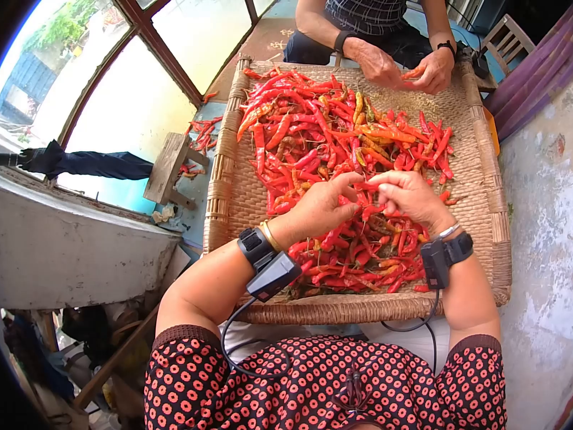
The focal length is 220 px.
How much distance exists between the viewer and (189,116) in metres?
0.951

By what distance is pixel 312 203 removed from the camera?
0.294m

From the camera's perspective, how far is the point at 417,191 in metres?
0.263

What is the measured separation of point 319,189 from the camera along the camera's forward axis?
0.299m

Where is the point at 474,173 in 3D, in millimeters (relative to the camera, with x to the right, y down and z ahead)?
(414, -91, 351)

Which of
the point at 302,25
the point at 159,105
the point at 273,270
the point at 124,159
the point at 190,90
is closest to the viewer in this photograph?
the point at 273,270

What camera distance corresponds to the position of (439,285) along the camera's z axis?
0.235m

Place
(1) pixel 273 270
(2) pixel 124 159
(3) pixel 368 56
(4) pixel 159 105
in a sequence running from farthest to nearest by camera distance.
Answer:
(4) pixel 159 105, (2) pixel 124 159, (3) pixel 368 56, (1) pixel 273 270

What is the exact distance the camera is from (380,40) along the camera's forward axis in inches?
20.38

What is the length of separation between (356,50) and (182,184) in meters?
0.870

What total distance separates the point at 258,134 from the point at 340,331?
679 mm

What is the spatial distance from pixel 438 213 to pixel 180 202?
0.867m

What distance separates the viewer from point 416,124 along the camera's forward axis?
433 mm

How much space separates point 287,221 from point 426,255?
18.8 centimetres

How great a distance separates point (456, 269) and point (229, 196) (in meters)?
0.391

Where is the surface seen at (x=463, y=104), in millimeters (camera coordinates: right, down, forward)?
(437, -278, 368)

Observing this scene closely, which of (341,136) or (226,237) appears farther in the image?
(341,136)

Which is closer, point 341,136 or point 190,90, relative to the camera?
point 341,136

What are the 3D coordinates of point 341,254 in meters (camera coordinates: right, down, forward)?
(0.102, 0.074, 0.400)

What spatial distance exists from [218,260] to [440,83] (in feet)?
1.772

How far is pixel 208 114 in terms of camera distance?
3.164 ft

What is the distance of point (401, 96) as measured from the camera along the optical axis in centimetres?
44.4

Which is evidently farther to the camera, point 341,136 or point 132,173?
point 132,173
